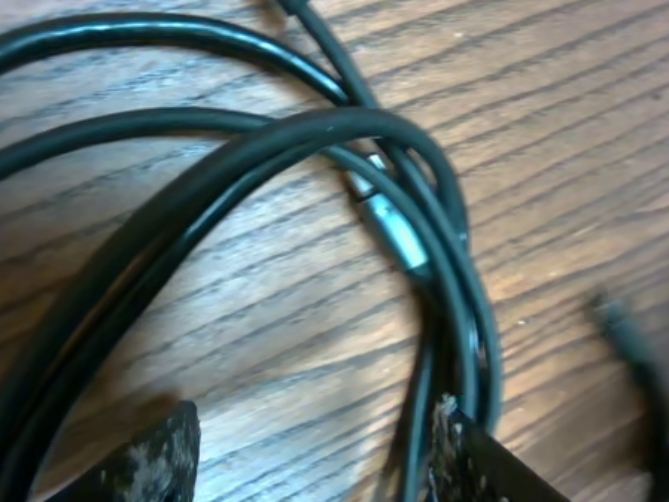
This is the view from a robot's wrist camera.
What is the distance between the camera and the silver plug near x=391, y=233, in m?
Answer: 0.116m
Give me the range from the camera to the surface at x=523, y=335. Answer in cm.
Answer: 14.4cm
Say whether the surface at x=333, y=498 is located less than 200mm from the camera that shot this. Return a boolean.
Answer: True
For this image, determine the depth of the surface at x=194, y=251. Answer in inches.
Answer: 3.9in
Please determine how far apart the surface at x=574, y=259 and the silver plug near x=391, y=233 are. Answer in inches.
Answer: 2.8in
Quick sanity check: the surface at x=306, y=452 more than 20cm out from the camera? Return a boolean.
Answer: False
